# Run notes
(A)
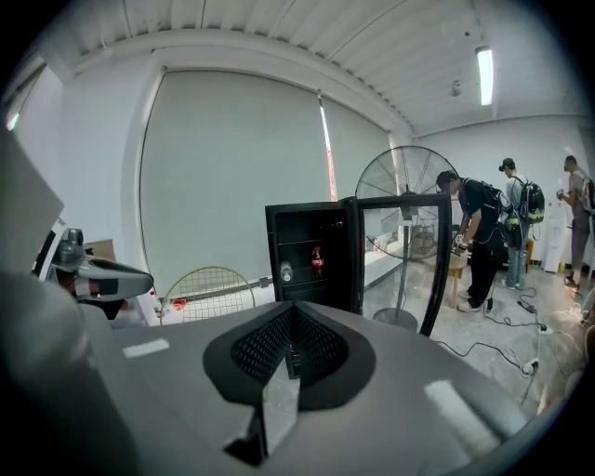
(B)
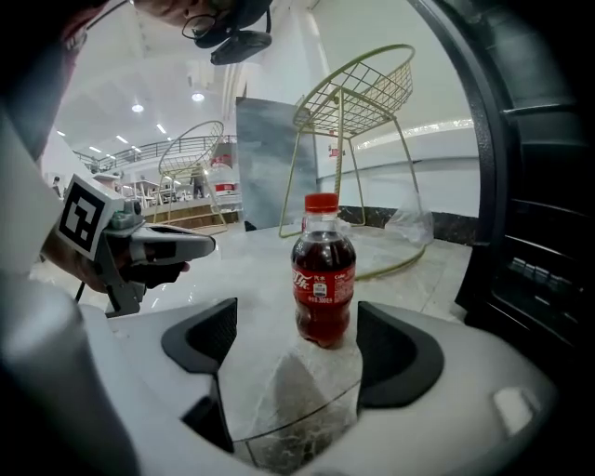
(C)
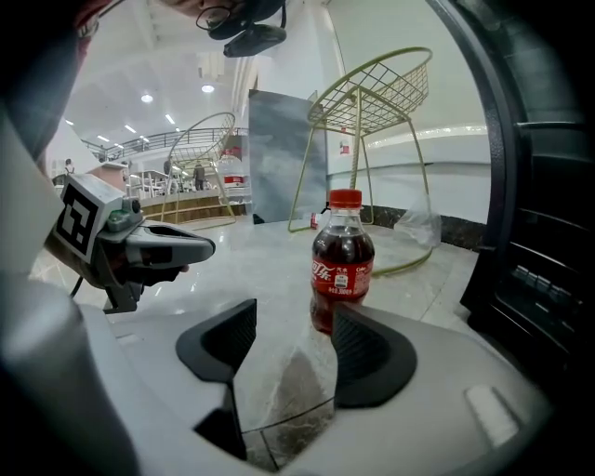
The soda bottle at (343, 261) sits 109 mm from the camera.
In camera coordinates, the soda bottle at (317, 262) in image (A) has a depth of 756 mm.
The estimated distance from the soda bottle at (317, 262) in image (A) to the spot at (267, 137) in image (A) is 1150 mm.
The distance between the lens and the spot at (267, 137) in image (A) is 1125 mm.
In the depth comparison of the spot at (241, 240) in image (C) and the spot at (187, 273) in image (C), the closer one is the spot at (187, 273) in image (C).
